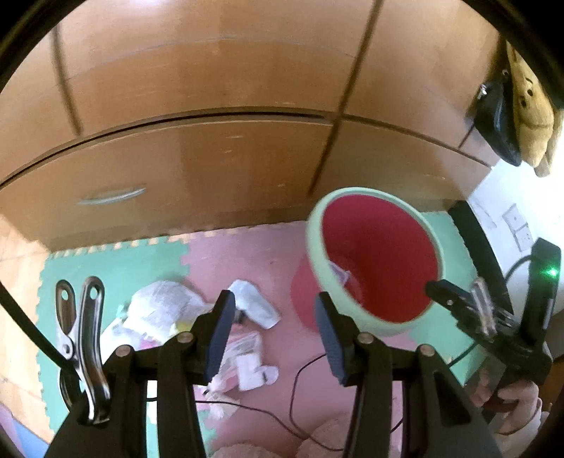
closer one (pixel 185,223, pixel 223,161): Pixel 223,161.
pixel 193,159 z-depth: 12 inches.
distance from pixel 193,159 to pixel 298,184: 8 inches.
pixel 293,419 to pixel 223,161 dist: 21 inches.
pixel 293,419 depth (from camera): 14 inches.
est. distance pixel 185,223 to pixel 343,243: 15 inches.
